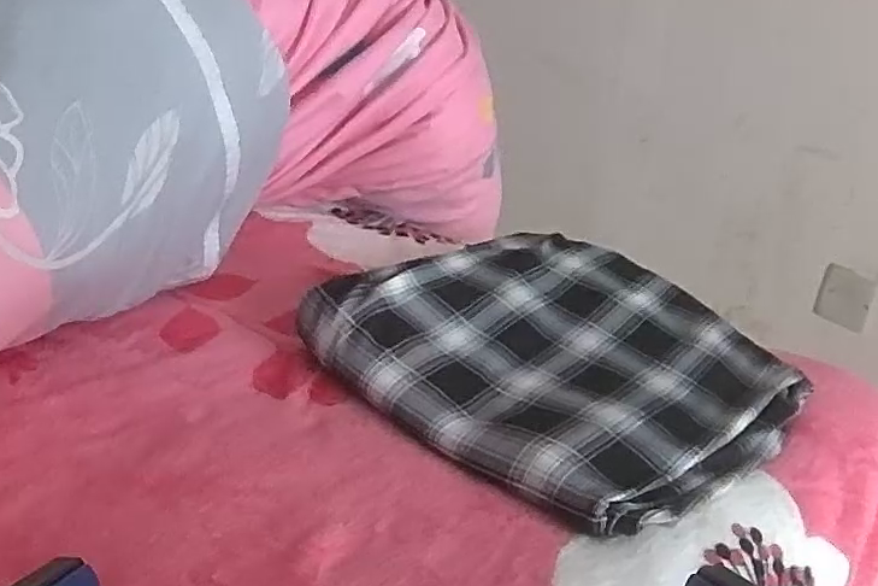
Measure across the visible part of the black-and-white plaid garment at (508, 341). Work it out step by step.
Real size: about 25.6 cm
Endpoints: (380, 270), (743, 472)
Apparent size = sqrt((743 - 380)^2 + (472 - 270)^2) = 415 px
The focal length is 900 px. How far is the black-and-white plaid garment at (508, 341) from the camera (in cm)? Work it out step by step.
Depth = focal length * real size / apparent size = 900 * 25.6 / 415 = 55.5 cm
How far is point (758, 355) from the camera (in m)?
0.57
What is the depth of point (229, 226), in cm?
59.2
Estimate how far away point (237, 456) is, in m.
0.47
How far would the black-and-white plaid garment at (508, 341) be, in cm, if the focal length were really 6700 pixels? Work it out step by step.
Depth = focal length * real size / apparent size = 6700 * 25.6 / 415 = 413.3 cm
